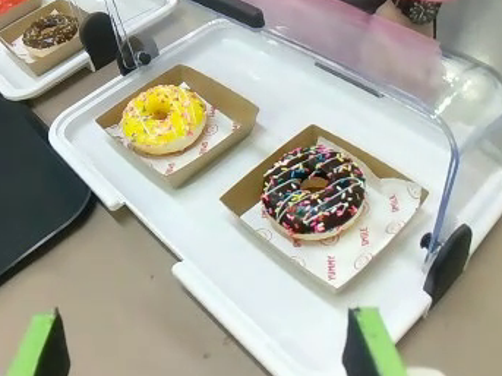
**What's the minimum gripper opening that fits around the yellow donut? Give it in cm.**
About 9.2 centimetres

